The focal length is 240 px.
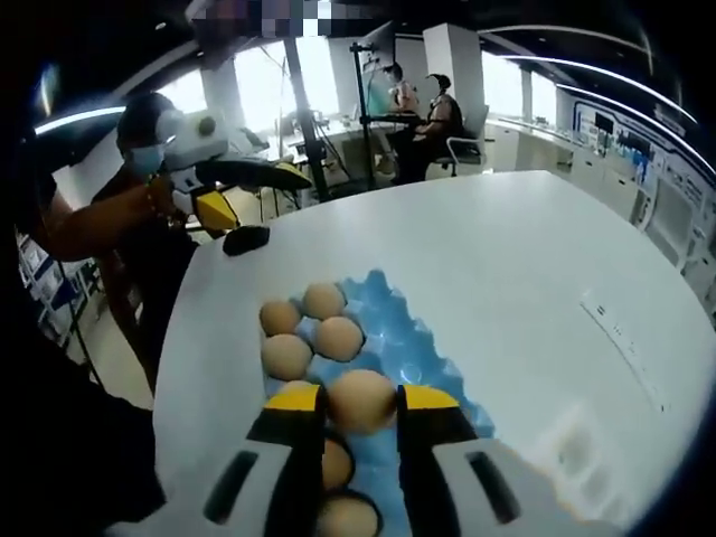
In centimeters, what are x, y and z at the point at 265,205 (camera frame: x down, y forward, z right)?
(-83.4, 254.2, -113.8)

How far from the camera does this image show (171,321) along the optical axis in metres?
0.283

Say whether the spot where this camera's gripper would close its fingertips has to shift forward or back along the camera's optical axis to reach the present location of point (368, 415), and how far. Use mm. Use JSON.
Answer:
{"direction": "back", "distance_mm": 38}

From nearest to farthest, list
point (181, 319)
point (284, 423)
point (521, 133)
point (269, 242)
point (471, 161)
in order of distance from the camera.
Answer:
point (284, 423)
point (181, 319)
point (269, 242)
point (471, 161)
point (521, 133)

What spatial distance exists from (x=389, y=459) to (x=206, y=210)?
0.795 feet

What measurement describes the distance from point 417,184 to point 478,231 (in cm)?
24.3

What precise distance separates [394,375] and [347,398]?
83 millimetres

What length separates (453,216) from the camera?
0.404 m

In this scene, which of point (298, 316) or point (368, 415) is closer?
point (368, 415)

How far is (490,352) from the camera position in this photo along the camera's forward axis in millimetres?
201

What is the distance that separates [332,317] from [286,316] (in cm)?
4.9

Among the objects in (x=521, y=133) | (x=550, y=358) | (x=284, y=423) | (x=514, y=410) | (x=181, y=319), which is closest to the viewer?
(x=284, y=423)

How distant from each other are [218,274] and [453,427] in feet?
1.348

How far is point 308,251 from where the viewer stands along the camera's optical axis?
370 millimetres

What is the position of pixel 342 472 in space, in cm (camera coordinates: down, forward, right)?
(12.3, 10.8, -1.2)

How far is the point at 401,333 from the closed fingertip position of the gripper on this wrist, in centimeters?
8.1

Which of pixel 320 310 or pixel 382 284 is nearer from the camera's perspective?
pixel 320 310

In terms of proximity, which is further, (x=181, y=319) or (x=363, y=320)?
(x=181, y=319)

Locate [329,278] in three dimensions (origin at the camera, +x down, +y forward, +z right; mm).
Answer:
(3, 315, -43)

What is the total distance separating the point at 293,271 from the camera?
0.336 m

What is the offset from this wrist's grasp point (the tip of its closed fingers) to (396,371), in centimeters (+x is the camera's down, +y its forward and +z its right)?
(2.1, 4.5, 1.6)

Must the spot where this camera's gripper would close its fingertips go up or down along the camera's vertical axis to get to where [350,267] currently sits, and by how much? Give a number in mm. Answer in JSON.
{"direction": "up", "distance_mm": 66}

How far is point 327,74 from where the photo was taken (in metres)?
2.860

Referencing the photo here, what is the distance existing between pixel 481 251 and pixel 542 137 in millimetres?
3212

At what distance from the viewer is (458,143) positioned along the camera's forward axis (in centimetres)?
161.8

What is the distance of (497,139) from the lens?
2319 mm

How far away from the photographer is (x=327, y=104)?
3.207 metres
